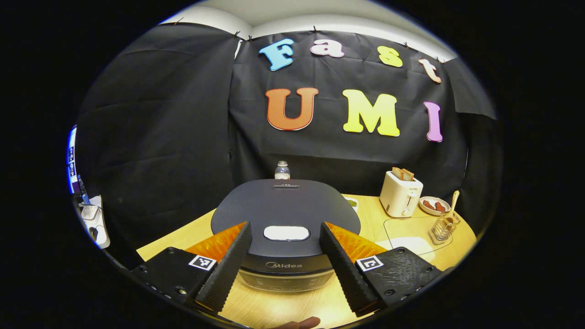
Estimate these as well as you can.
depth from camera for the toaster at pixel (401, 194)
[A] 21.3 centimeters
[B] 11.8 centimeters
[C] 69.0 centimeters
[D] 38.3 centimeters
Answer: [D]
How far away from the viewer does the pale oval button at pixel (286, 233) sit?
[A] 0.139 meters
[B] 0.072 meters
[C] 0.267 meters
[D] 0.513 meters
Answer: [A]
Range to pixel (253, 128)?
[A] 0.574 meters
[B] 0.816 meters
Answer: [B]
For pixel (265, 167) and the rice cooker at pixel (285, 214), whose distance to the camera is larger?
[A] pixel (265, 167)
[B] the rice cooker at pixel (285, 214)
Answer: [A]
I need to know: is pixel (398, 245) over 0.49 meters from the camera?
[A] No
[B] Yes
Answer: [A]
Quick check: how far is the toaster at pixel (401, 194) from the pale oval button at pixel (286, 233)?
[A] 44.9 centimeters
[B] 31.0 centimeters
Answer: [A]
